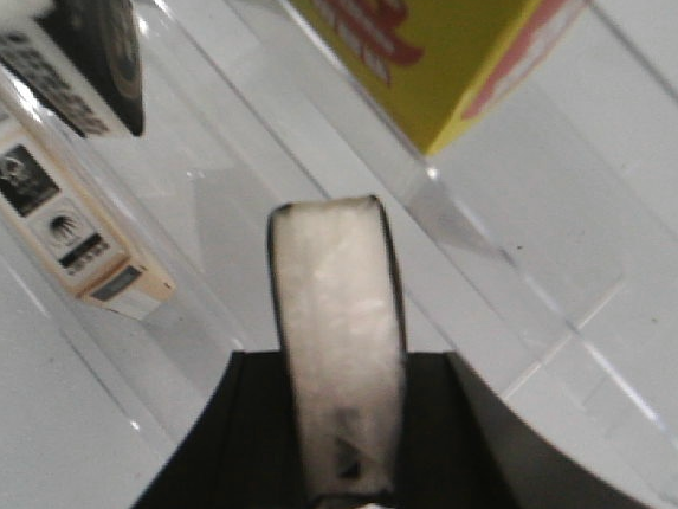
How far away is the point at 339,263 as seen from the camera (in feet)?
0.303

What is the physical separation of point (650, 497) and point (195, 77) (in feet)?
0.998

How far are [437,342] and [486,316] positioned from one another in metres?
0.029

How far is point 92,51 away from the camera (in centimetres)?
15.1

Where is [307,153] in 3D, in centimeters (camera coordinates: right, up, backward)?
(-1.6, 5.2, -29.6)

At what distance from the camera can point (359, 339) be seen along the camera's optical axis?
0.304 feet

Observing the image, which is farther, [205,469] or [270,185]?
[270,185]

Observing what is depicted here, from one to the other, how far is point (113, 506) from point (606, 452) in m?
0.231

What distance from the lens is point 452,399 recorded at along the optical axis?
98 millimetres

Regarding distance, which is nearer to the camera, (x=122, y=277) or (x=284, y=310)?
(x=284, y=310)

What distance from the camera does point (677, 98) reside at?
1.075ft

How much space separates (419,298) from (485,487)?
0.700 ft

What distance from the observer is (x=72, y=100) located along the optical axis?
0.570 ft

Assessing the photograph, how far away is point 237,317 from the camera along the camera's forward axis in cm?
27.8

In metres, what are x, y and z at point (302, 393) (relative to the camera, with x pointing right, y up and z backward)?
(-0.006, -0.022, -0.092)

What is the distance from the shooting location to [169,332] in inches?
10.76

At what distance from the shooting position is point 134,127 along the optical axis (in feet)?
0.657

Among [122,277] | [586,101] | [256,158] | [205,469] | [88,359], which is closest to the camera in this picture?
[205,469]

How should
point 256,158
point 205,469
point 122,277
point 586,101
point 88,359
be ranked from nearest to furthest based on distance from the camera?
point 205,469
point 122,277
point 88,359
point 256,158
point 586,101

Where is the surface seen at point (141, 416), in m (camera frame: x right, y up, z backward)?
(-0.090, -0.073, -0.267)

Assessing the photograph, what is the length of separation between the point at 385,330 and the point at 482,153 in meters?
0.235

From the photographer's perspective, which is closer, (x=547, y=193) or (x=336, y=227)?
(x=336, y=227)

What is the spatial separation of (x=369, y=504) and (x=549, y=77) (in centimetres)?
28.7
